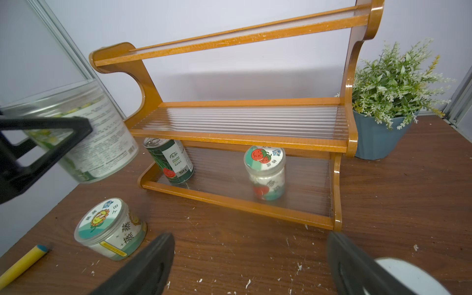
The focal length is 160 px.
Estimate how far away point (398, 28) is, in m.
0.396
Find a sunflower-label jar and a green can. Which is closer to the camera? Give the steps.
Sunflower-label jar: pixel (109, 230), depth ≈ 29.6 cm
Green can: pixel (169, 163), depth ≈ 39.7 cm
Depths: 29.6 < 39.7
Closer: sunflower-label jar
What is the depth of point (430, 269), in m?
0.244
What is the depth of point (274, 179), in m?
0.321
